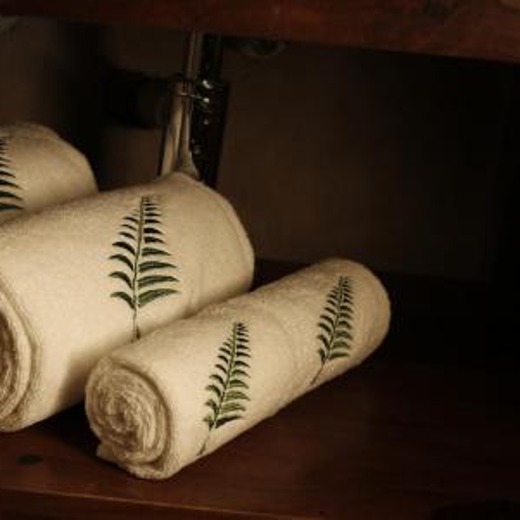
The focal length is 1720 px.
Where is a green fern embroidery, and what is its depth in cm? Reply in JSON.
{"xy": [142, 260], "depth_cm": 134.9}
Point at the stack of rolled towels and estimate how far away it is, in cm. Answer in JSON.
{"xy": [61, 291], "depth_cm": 127.7}
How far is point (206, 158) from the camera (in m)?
1.64
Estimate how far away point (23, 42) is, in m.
1.74
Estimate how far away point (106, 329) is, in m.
1.30
